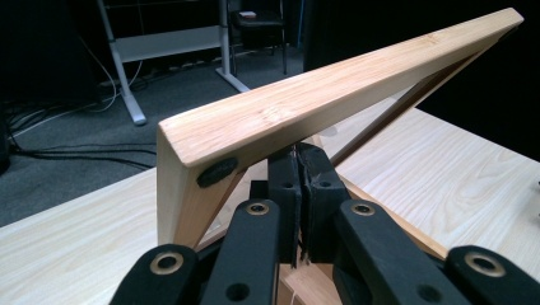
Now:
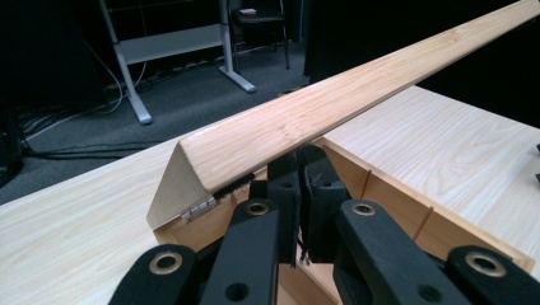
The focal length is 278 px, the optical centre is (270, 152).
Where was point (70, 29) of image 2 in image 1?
[65, 25]
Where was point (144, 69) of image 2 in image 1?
[140, 67]
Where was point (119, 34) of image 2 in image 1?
[115, 32]
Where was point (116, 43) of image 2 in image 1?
[112, 41]
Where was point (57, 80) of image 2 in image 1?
[49, 76]
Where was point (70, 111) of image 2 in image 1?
[61, 107]
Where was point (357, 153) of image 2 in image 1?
[364, 182]
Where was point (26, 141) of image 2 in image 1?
[13, 138]
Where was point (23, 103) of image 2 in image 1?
[11, 97]
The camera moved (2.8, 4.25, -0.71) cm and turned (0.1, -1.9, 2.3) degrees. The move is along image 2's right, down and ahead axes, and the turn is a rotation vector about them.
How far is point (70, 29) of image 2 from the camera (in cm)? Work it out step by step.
Same point in image 1: (65, 25)
Lens distortion: small
Without the rotation = (65, 25) rotated by (-0.1, 1.9, -2.3) degrees = (74, 37)
Disparity in y = 37 − 29 = 8 px, too small to triangulate
Depth ≈ 147.2 cm
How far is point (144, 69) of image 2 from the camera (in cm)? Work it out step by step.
Same point in image 1: (140, 67)
Lens distortion: small
Without the rotation = (140, 67) rotated by (-0.1, 1.9, -2.3) degrees = (148, 74)
Disparity in y = 74 − 69 = 5 px, too small to triangulate
Depth ≈ 217.3 cm
